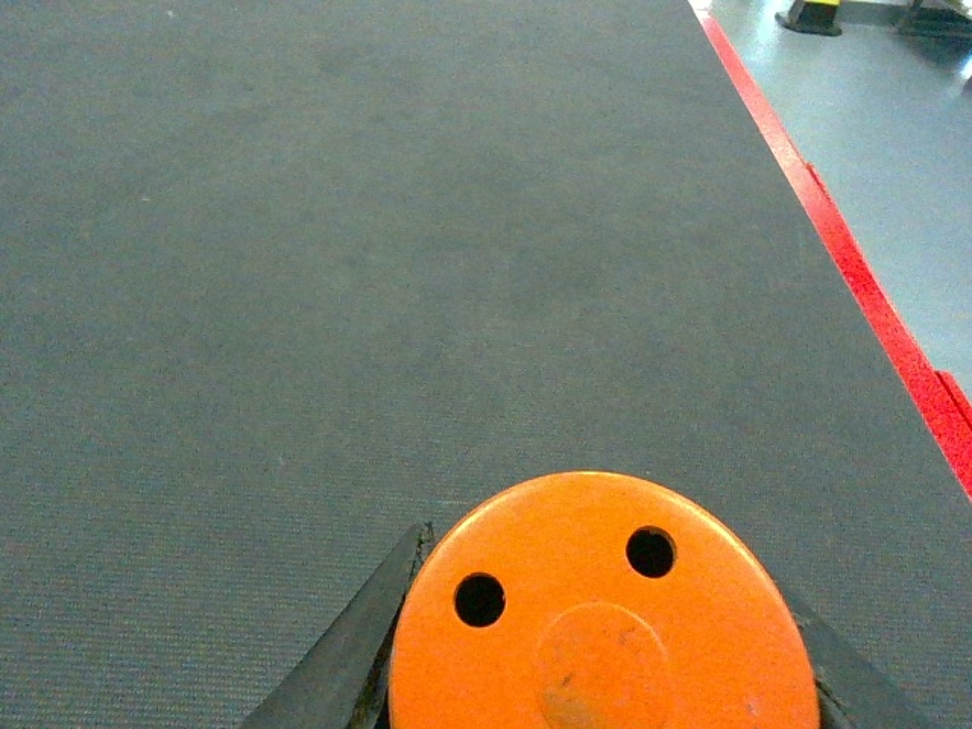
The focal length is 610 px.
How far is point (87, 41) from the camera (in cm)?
61.6
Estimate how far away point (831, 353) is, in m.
0.379
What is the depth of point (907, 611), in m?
0.264
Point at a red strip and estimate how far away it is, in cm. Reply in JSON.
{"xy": [933, 394], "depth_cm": 36.0}
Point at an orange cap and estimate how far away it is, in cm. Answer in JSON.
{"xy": [588, 600], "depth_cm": 6.7}
